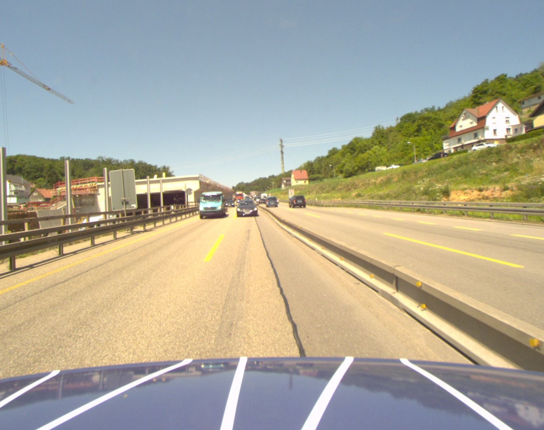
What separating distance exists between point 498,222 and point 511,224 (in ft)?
3.13

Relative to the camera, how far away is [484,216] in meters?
19.1

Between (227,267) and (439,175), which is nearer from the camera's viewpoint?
(227,267)

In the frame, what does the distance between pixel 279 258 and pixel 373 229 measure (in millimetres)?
8355

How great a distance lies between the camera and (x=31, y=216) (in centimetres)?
4335

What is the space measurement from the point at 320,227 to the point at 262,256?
331 inches

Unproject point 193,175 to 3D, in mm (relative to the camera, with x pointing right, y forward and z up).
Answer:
(-14849, 56776, 7394)

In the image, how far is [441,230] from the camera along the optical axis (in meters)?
14.4

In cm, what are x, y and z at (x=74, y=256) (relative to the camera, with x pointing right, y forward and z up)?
(-642, 958, -135)

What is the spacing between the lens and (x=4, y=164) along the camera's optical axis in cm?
1235

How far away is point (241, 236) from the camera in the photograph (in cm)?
1342

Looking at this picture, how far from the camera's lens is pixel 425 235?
1282cm

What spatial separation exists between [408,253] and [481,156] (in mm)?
43372

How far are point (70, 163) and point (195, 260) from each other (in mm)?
13844

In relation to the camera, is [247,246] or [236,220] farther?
[236,220]

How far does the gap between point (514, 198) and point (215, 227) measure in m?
19.1

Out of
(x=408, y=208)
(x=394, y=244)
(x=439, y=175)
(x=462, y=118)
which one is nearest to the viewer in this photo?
(x=394, y=244)

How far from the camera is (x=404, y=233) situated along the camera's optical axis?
13.4 metres

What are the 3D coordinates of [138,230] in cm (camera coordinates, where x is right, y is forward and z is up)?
(-801, 1794, -91)

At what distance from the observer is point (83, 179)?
5606cm

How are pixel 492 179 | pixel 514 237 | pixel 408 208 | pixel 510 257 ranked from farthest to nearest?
pixel 492 179, pixel 408 208, pixel 514 237, pixel 510 257

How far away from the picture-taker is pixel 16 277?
22.8 feet

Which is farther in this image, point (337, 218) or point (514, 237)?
point (337, 218)
